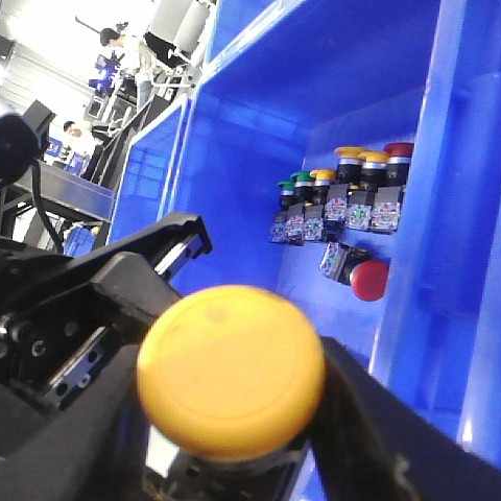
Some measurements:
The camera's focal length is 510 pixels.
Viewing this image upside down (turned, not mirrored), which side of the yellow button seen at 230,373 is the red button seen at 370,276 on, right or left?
left

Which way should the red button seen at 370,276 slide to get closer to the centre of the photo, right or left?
left

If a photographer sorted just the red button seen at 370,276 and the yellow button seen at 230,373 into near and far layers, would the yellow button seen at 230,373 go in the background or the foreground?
the foreground

